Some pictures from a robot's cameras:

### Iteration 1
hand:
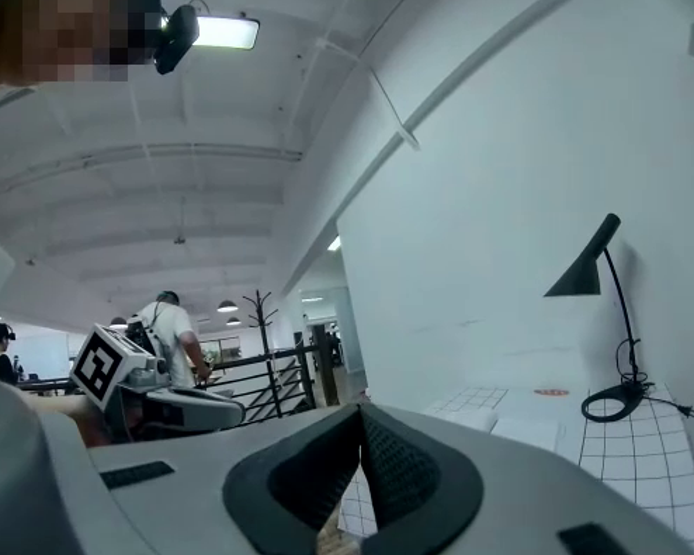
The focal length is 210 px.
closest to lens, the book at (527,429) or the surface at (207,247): the book at (527,429)
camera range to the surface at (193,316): 504.3 centimeters
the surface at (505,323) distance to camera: 68.8 centimeters

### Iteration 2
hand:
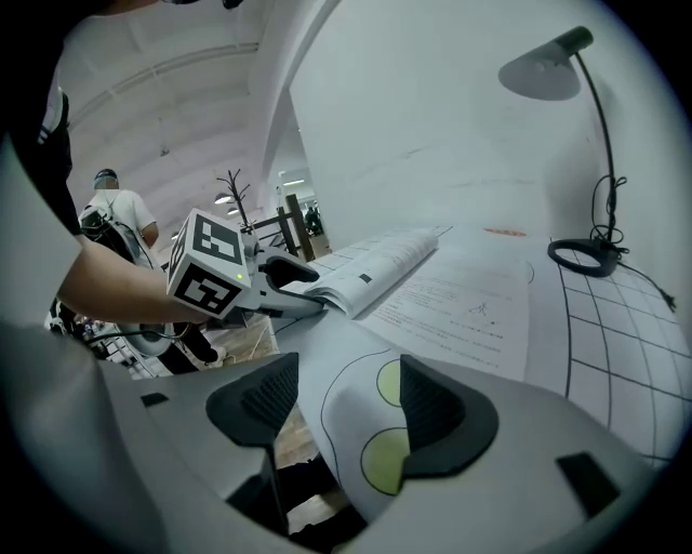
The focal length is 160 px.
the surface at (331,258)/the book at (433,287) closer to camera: the book at (433,287)
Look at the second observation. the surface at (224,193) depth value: 402.5 centimeters
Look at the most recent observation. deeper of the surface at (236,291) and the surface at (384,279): the surface at (384,279)
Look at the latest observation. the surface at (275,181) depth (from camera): 387.2 centimeters
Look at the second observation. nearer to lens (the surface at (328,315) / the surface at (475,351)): the surface at (475,351)
